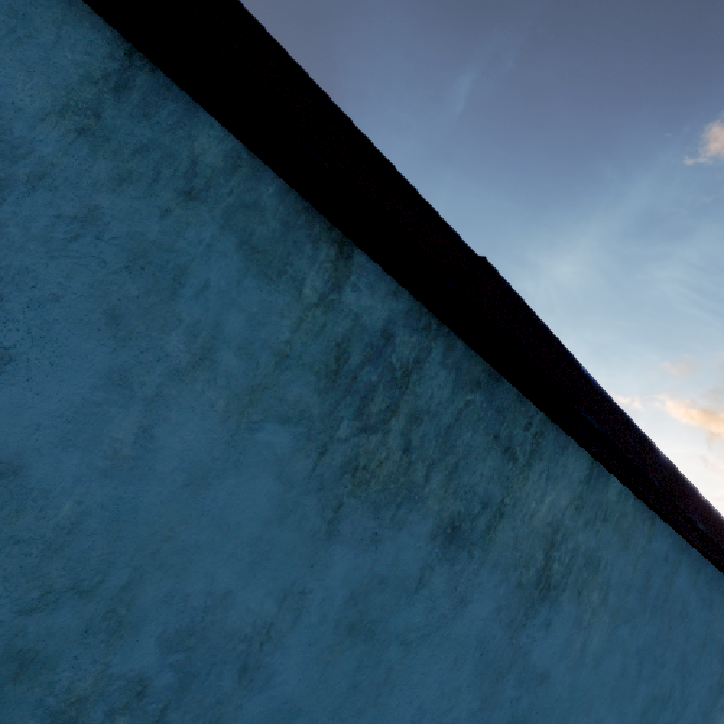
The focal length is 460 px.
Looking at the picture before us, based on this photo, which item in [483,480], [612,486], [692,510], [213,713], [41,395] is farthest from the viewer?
[692,510]

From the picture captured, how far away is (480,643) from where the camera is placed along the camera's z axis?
206 centimetres

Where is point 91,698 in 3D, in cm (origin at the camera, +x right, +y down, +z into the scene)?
(-74, 92, 129)

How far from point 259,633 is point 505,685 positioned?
135 centimetres

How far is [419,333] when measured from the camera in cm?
173

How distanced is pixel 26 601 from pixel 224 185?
1210 mm

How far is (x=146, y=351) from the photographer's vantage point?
1.27 meters

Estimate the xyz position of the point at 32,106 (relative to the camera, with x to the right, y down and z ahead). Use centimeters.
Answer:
(-78, -61, 109)

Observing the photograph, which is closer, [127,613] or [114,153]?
[114,153]

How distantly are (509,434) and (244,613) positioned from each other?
49.3 inches

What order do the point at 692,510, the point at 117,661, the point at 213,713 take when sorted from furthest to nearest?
the point at 692,510 → the point at 213,713 → the point at 117,661

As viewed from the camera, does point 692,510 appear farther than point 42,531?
Yes

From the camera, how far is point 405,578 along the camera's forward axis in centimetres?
181

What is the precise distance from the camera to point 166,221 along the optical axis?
4.14 feet

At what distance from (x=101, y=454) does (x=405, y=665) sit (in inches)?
56.1

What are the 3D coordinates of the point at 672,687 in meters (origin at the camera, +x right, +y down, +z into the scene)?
(2.04, 2.12, 3.04)

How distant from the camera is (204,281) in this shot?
4.35 feet

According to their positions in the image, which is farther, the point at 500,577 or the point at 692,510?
the point at 692,510

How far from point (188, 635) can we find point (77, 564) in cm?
40

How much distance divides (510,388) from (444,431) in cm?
40

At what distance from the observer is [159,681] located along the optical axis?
1.37 m

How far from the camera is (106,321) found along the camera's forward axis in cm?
121

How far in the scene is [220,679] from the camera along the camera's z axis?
1469 mm
